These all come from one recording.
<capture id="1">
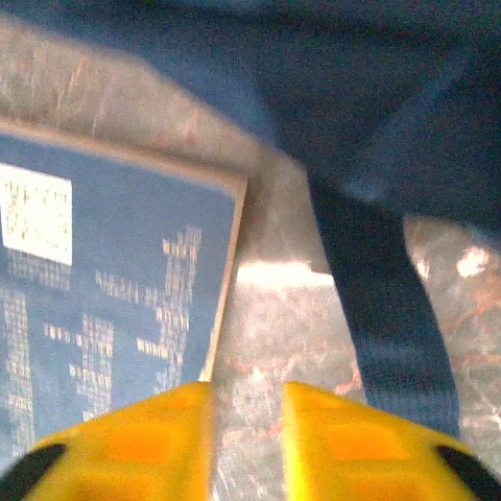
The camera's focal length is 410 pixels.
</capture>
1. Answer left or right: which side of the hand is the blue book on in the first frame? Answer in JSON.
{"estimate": "left"}
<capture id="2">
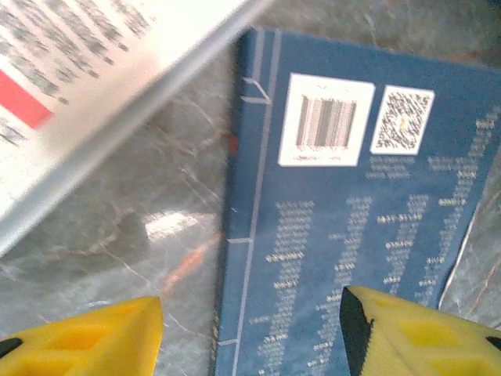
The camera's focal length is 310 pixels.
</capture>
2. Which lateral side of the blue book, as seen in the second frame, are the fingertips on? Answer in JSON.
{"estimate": "left"}
